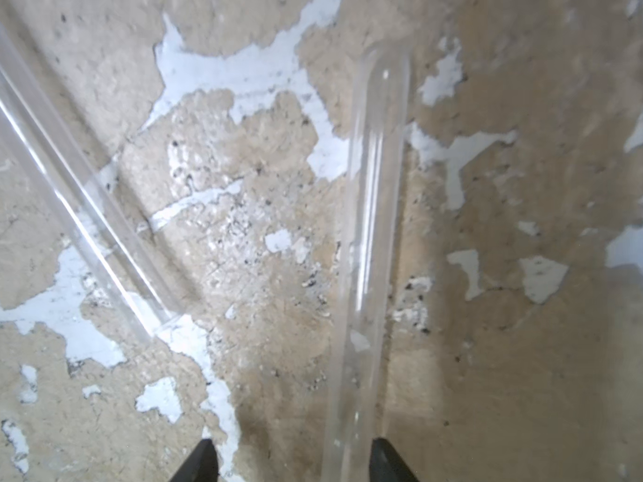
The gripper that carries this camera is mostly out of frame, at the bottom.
<question>need the TCP aimed at the open tube near [369, 243], camera frame up or down?</question>
<answer>up</answer>
<question>How far is the open tube near [369, 243] displaced sideways from the gripper fingers? (Unit: cm)</question>
<answer>right: 2.3</answer>
<question>Determine the axial distance between the fingertips and the open tube near [369, 243]. (Unit: cm)</question>
<answer>2.7</answer>
